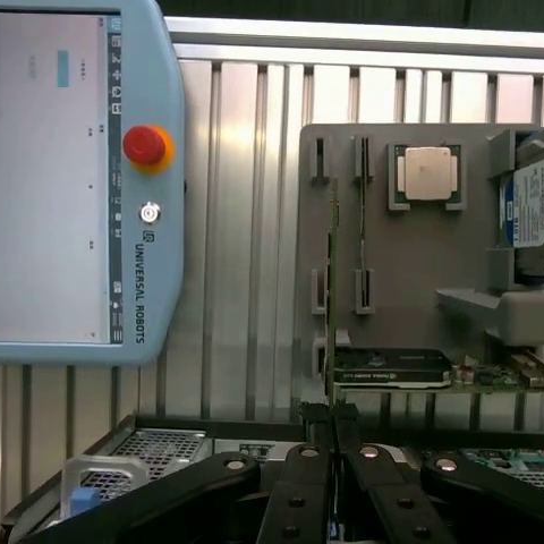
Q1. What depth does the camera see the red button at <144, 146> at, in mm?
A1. 328

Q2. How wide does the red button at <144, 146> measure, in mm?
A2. 30

